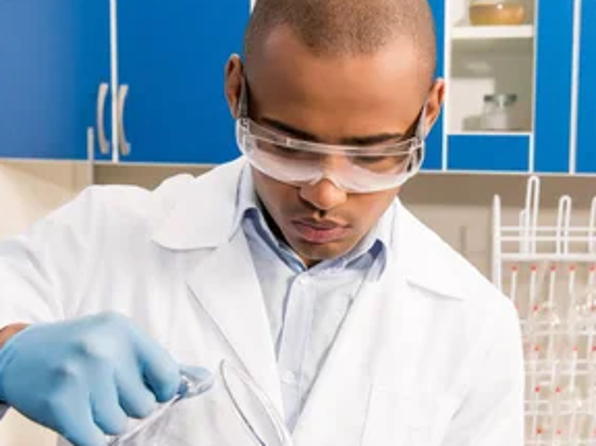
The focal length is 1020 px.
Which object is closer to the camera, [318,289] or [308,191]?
[308,191]

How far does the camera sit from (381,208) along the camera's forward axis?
117 cm

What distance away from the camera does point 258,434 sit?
0.98 meters

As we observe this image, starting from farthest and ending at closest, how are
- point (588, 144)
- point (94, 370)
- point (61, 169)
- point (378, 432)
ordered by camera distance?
point (61, 169) → point (588, 144) → point (378, 432) → point (94, 370)

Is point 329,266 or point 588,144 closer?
point 329,266

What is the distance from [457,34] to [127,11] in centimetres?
78

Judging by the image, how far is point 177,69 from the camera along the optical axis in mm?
2426

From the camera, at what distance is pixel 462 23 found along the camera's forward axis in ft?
7.34

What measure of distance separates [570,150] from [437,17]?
407 mm

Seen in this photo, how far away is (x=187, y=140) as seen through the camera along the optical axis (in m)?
2.42

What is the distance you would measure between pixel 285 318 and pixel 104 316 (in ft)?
1.09

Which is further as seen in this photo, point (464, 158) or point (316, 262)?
point (464, 158)

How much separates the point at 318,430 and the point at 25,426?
1.65 meters

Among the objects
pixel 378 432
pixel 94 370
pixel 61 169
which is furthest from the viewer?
pixel 61 169

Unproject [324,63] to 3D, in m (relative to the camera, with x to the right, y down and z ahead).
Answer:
(0.03, -0.16, 1.05)

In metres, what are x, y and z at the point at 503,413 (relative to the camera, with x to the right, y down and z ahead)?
(0.27, 0.26, 1.34)

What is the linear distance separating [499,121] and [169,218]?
3.42 ft

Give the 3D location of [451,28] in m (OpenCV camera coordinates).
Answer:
(0.34, -0.43, 2.23)

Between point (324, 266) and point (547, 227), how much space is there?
1241 mm

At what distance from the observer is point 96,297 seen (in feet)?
4.51

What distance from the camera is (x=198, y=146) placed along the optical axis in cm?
241

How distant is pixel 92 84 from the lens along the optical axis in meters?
2.51

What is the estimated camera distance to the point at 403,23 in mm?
1078
